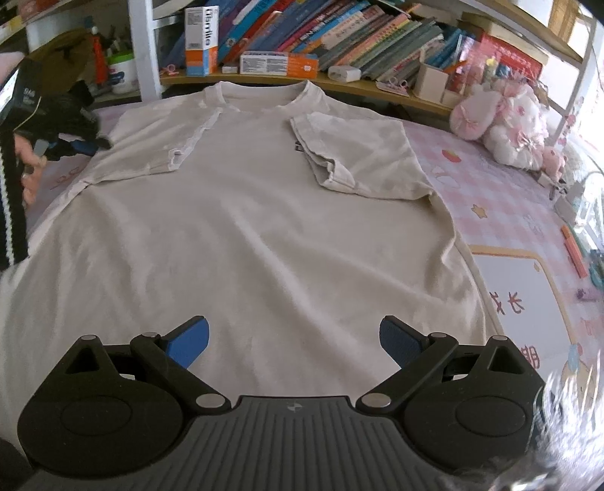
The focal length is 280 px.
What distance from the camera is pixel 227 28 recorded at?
0.422 metres

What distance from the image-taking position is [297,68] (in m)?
0.452

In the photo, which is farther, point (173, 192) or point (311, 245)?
point (173, 192)

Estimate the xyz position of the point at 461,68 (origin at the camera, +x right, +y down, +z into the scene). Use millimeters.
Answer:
(361, -389, 427)

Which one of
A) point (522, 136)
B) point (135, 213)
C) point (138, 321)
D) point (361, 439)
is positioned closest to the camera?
point (361, 439)

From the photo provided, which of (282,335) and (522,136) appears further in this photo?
(522,136)

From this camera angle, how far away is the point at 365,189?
0.304 m

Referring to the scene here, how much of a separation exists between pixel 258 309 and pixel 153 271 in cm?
9.7

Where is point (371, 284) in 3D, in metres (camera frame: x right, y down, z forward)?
(0.066, 0.028, 0.227)

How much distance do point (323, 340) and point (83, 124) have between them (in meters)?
0.352

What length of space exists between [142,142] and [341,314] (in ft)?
1.164

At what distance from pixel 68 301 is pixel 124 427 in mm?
220

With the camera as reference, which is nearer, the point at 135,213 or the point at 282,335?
the point at 282,335

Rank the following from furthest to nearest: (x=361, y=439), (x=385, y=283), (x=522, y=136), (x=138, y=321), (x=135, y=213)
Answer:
(x=522, y=136) → (x=135, y=213) → (x=385, y=283) → (x=138, y=321) → (x=361, y=439)

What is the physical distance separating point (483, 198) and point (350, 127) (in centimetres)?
22.9

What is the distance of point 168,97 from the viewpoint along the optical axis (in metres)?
0.494

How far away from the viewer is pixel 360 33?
1.421ft

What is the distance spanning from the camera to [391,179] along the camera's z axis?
314 mm

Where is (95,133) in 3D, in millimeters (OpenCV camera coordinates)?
(-243, -145, 263)

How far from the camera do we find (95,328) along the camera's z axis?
0.180 m

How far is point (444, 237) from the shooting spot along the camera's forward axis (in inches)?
10.52

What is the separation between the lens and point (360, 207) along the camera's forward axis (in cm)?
29.0

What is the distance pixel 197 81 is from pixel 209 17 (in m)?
0.134
